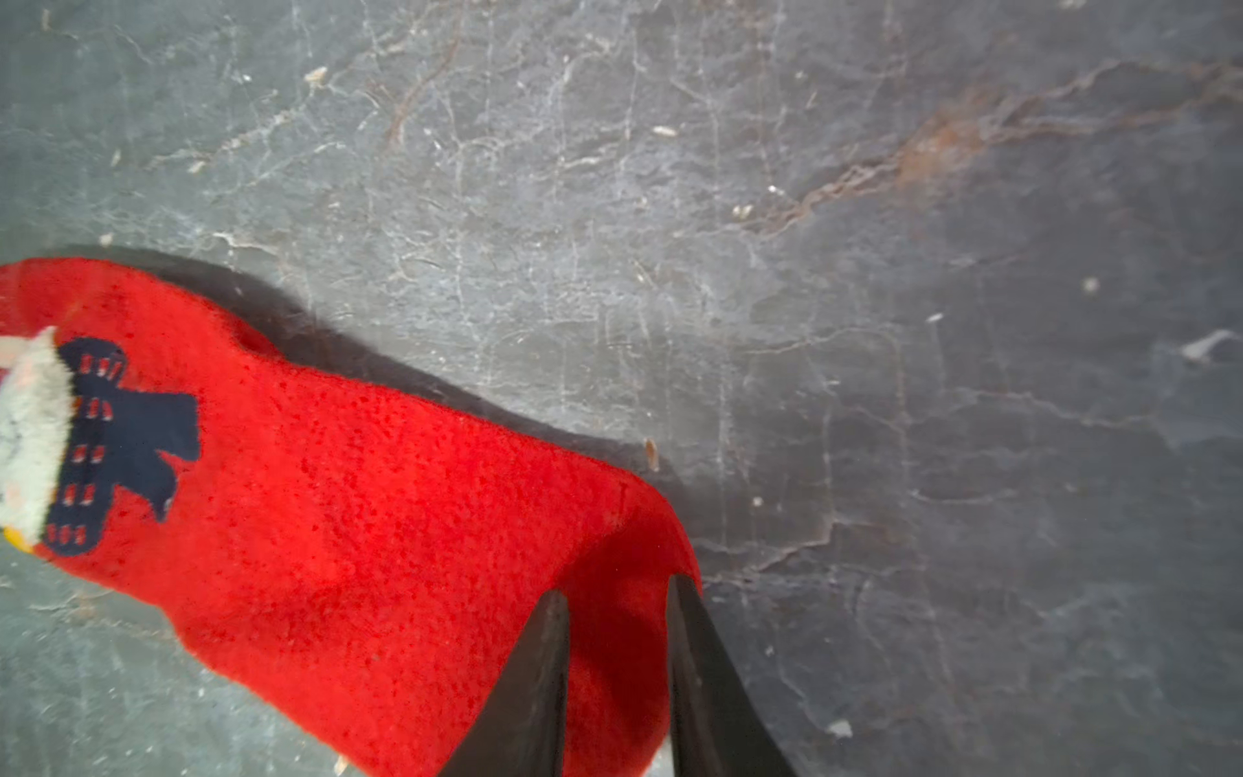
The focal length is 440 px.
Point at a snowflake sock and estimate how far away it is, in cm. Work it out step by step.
Position in the image: (347, 535)
Endpoints: (253, 690), (379, 386)
Apparent size = √((379 - 253)² + (690 - 386)²) = 329 px
True size ≈ 8.0 cm
Distance = focal length · true size / apparent size = 440 · 8.0 / 329 = 10.7 cm
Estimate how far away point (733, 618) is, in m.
0.10
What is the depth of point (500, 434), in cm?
10.2
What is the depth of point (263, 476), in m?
0.11
